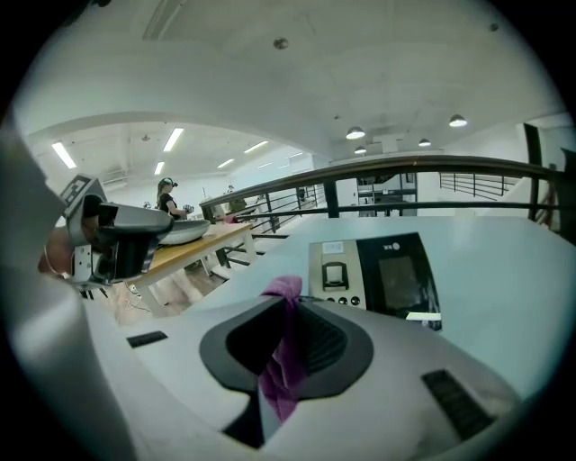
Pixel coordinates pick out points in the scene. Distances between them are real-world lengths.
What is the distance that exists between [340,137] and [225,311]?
605.1 cm

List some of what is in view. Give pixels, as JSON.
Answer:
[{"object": "cloth", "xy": [283, 361]}]

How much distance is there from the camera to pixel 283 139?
2.829m

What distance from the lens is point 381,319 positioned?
0.186 ft

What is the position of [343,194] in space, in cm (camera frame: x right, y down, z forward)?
(269.1, -159.9, 631.7)

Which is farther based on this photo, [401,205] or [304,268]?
[401,205]

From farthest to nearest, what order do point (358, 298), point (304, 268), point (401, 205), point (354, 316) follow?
point (401, 205) → point (304, 268) → point (358, 298) → point (354, 316)

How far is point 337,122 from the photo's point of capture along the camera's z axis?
11.754 feet

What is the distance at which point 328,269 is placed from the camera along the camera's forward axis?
0.155 m

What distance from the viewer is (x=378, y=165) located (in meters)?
0.545

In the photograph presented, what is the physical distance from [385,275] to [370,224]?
433mm

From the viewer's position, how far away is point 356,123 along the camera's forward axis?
3.635 m

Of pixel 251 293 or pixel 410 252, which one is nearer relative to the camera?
pixel 410 252

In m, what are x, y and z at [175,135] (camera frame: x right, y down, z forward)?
(-2.611, -2.115, 2.205)

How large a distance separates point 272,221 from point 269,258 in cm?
241.3

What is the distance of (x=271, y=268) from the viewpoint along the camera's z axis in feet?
1.108

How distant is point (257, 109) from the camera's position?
2.004 meters

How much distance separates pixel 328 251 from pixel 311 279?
0.041 m
